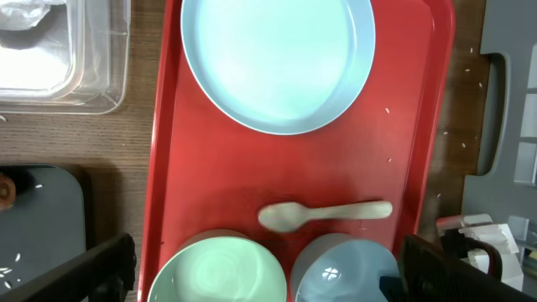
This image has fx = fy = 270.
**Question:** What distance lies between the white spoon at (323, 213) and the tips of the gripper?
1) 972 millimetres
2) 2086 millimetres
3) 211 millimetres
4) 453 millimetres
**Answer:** 3

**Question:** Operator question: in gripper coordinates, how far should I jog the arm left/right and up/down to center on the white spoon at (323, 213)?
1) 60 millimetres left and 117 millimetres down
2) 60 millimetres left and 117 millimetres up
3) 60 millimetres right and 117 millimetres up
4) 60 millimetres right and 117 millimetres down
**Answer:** 4

